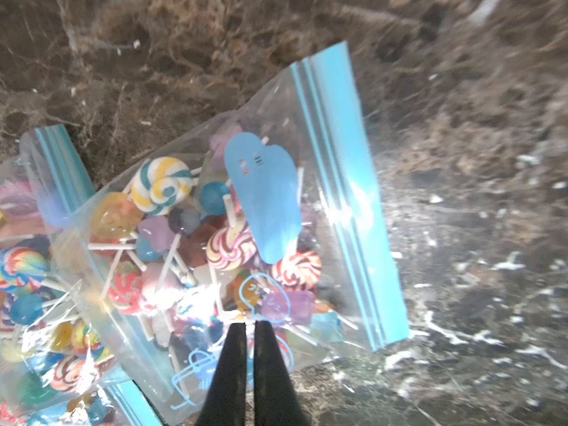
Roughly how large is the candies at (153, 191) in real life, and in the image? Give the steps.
Actual size ≈ 2.8 cm
Opposite edges: (136, 207), (185, 163)
Size in the image = sqrt((185 - 136)^2 + (207 - 163)^2) = 66 px
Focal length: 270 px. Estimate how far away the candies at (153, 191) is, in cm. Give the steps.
Depth = focal length * actual size / size in the image = 270 * 2.8 / 66 = 11.5 cm
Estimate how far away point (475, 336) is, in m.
0.156
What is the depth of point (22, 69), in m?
0.129
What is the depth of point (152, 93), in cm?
12.6
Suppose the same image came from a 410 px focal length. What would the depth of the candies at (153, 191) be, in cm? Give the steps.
Depth = focal length * actual size / size in the image = 410 * 2.8 / 66 = 17.4 cm
